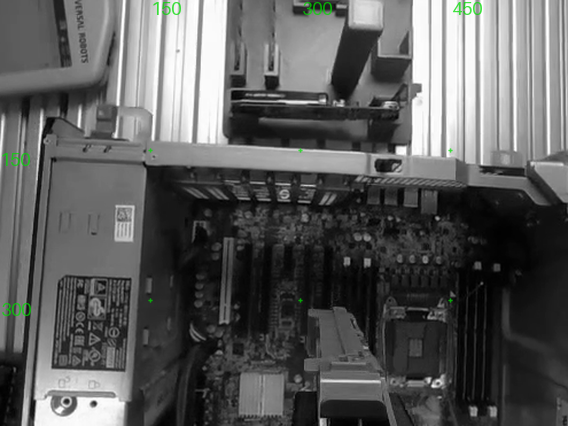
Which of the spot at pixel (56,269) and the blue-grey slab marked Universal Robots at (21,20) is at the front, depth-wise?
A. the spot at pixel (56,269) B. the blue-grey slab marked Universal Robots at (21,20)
A
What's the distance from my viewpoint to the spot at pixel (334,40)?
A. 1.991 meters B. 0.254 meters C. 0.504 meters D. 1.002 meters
C
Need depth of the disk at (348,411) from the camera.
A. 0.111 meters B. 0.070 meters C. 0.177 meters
A
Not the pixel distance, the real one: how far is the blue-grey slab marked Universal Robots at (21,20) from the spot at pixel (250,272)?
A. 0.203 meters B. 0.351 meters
B
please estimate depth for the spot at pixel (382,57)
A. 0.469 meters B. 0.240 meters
A
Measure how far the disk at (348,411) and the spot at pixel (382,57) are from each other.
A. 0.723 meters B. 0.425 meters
B
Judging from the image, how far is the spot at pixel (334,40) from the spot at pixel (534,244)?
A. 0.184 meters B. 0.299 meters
B
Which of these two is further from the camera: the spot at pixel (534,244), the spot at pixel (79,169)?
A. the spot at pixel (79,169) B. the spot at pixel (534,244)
B
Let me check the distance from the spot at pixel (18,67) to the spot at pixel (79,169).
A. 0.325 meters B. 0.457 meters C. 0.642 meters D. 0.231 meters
D
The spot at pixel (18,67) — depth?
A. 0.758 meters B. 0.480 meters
B
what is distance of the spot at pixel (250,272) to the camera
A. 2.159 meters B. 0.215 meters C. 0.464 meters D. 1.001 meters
C
